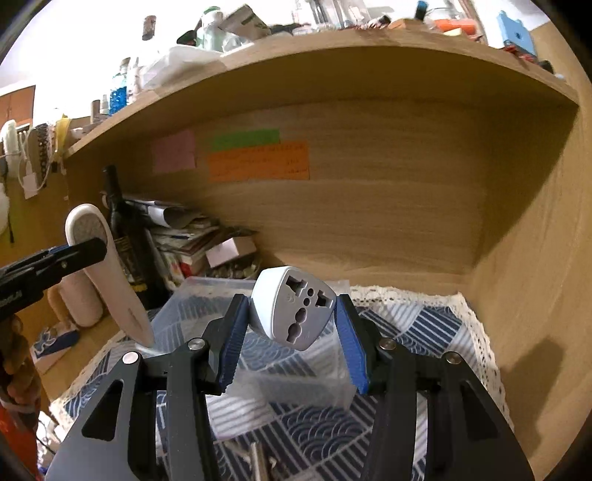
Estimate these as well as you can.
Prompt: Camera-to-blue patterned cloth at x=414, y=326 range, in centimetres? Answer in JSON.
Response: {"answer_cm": 29.8}

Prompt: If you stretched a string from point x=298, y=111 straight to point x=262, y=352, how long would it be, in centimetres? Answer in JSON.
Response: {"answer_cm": 36.9}

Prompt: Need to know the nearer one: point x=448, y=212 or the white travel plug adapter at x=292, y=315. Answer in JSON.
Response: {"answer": "white travel plug adapter at x=292, y=315"}

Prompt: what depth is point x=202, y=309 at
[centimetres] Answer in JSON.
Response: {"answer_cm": 37.7}

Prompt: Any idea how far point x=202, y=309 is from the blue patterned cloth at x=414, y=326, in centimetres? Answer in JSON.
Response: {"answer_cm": 35.8}

